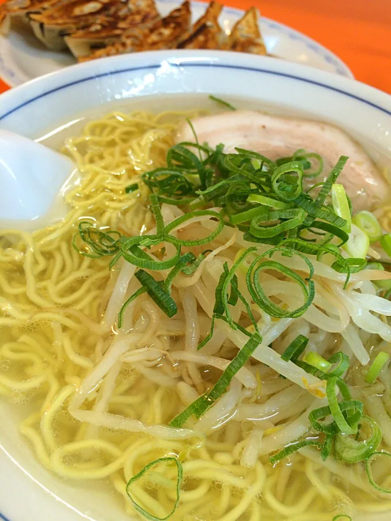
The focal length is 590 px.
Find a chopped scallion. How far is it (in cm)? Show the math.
Location: (341, 204)
Edges: (334, 183), (348, 232)
Apparent size = √((348 − 334)² + (232 − 183)²) = 51 px
Real size ≈ 1.7 cm
Depth = focal length × real size ÷ apparent size = 590 × 1.7 ÷ 51 = 19.7 cm
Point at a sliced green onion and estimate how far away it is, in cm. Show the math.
Location: (221, 381)
Edges: (180, 426), (261, 337)
Apparent size = √((261 − 180)² + (426 − 337)²) = 120 px
Real size ≈ 3.5 cm
Depth = focal length × real size ÷ apparent size = 590 × 3.5 ÷ 120 = 17.2 cm
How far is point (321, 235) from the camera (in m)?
0.192
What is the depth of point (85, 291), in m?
0.210
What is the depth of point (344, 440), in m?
0.172
